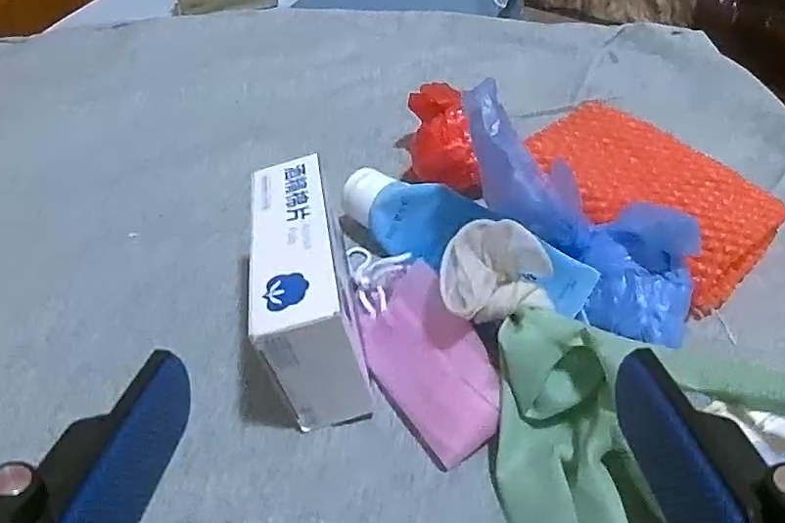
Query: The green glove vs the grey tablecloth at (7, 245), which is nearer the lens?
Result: green glove
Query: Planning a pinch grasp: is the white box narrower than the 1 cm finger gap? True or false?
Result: false
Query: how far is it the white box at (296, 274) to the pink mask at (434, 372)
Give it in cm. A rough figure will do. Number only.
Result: 6
